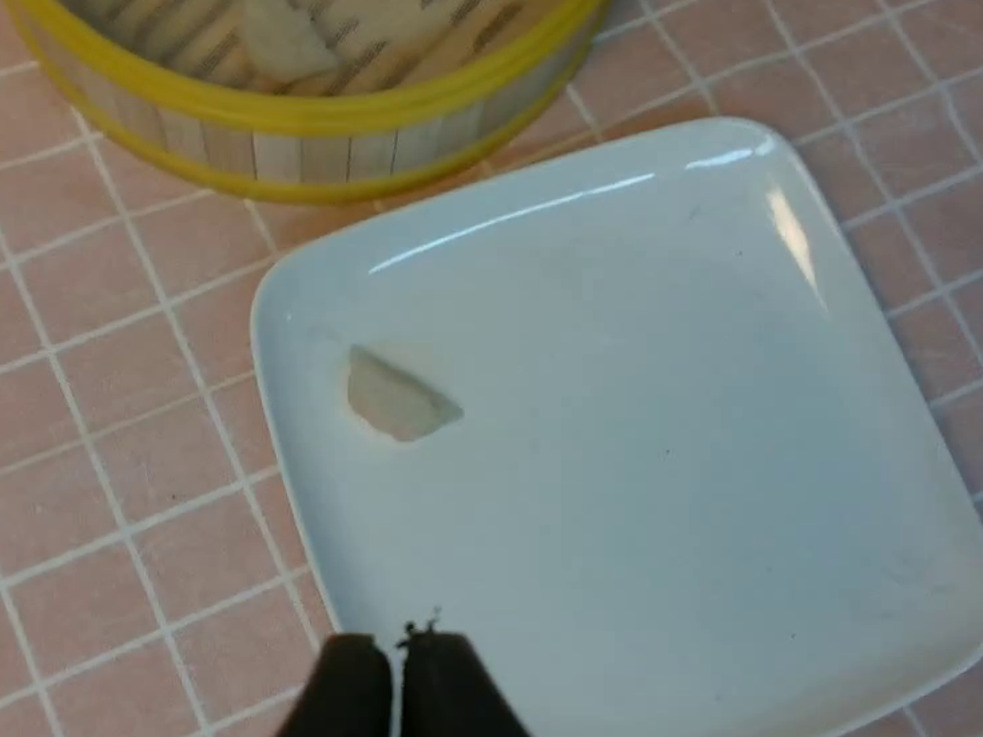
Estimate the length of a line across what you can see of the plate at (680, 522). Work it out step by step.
Real span ~ 23.7 cm
Edges: (322, 589), (902, 359)
Span in the image = sqrt((902 - 322)**2 + (589 - 359)**2) = 624 px
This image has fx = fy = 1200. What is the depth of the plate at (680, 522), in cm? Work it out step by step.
Distance = focal length * real span / span in the image = 1200 * 23.7 / 624 = 45.6 cm
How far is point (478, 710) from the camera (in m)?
0.10
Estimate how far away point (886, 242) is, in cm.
49.0
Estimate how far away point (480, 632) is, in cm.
43.8
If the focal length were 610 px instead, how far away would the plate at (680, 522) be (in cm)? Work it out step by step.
Distance = focal length * real span / span in the image = 610 * 23.7 / 624 = 23.2 cm
